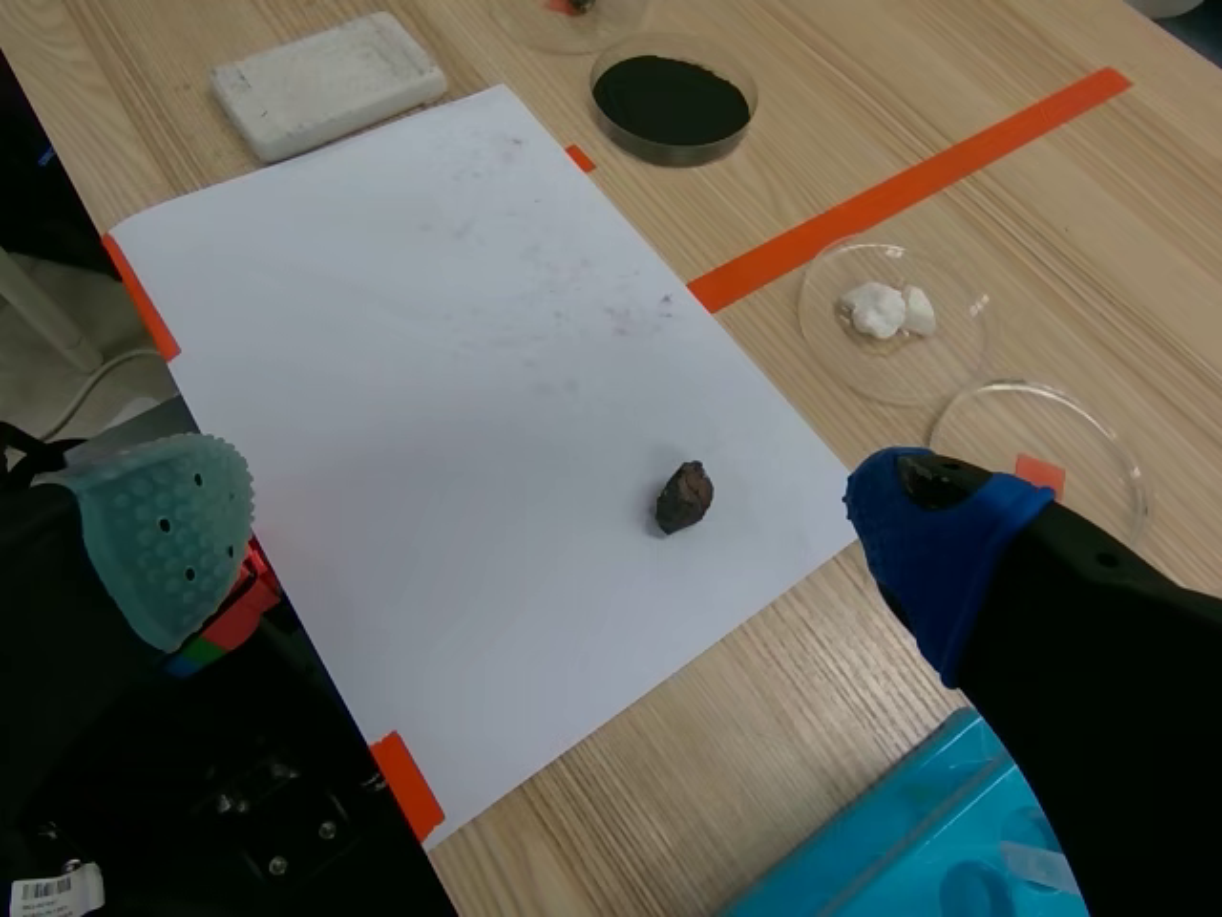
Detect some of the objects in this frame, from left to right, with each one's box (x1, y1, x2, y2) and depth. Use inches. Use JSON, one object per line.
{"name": "orange tape strip", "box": [101, 233, 181, 361], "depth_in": 12.3}
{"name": "white paper sheet", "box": [113, 88, 852, 844], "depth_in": 11.7}
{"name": "white rectangular block", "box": [212, 11, 447, 162], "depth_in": 14.2}
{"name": "orange tape strip", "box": [370, 732, 445, 842], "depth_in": 9.9}
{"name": "clear petri dish", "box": [590, 32, 758, 168], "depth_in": 15.2}
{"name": "dark brown rock", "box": [655, 462, 714, 535], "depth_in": 10.9}
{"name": "orange tape strip", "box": [689, 69, 1132, 313], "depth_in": 14.2}
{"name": "blue plastic tray", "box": [724, 711, 1086, 917], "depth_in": 9.2}
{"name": "clear petri dish", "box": [798, 239, 989, 407], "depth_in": 13.2}
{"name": "clear petri dish", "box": [928, 380, 1151, 546], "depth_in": 12.9}
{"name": "orange tape strip", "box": [1016, 453, 1065, 501], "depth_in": 12.5}

